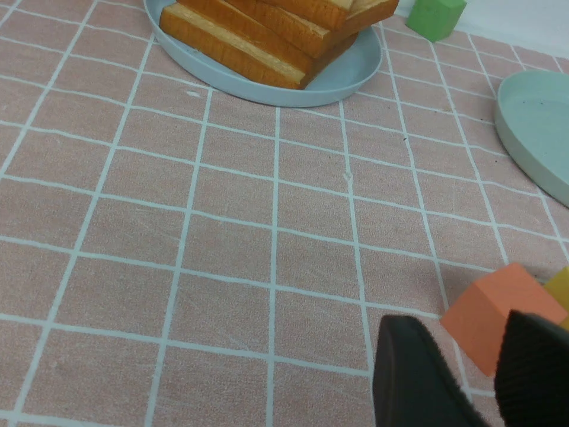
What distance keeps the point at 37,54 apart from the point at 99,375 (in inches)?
8.50

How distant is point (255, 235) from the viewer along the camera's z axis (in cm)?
27.0

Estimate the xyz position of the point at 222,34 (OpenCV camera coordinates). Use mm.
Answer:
(-43, -123, 369)

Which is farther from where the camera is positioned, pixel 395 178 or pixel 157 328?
pixel 395 178

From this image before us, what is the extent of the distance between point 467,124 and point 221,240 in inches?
9.42

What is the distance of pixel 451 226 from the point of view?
32.3 centimetres

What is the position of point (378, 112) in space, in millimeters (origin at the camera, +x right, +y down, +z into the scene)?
(67, -72, 389)

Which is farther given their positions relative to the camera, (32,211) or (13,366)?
(32,211)

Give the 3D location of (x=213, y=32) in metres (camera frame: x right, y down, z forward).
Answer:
(-0.049, -0.125, 0.368)

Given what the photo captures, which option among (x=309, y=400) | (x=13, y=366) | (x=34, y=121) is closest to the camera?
(x=13, y=366)

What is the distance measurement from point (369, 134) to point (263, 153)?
0.09 metres

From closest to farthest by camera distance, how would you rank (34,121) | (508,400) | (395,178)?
(508,400), (34,121), (395,178)

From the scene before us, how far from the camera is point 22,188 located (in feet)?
0.81

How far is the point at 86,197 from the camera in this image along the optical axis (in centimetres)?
25.4

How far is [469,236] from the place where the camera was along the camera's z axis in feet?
1.05

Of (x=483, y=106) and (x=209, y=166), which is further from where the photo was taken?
(x=483, y=106)

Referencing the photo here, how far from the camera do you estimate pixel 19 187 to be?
0.806ft

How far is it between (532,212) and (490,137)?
0.250ft

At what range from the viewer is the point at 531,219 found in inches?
13.84

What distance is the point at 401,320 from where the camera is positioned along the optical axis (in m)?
0.11

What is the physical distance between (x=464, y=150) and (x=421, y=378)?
1.050ft

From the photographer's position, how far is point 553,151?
16.09 inches

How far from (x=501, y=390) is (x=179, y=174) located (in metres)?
0.21
